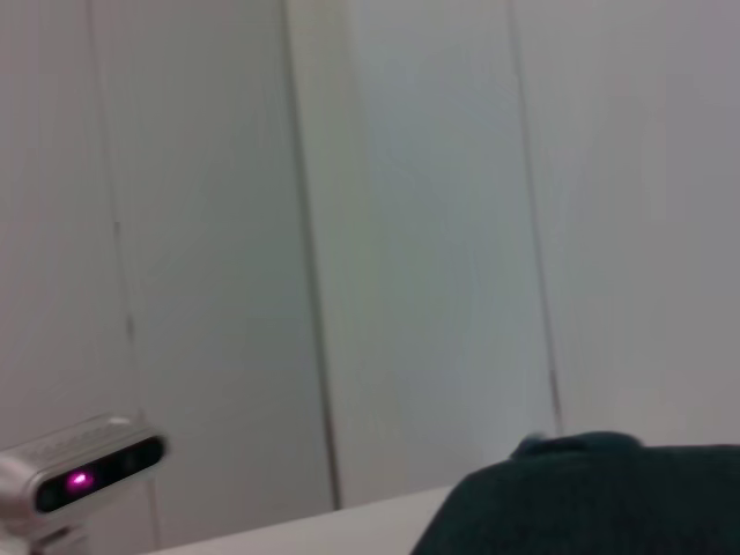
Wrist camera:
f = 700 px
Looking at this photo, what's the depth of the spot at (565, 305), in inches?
roughly 27.2 inches
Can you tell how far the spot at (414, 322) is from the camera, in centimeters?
roughly 100.1 centimeters
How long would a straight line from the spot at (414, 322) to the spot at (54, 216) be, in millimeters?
roughly 808 millimeters
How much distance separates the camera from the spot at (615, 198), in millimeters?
roughly 609 millimeters
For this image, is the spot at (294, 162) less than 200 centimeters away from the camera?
yep
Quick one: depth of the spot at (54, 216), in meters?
roughly 1.386 meters
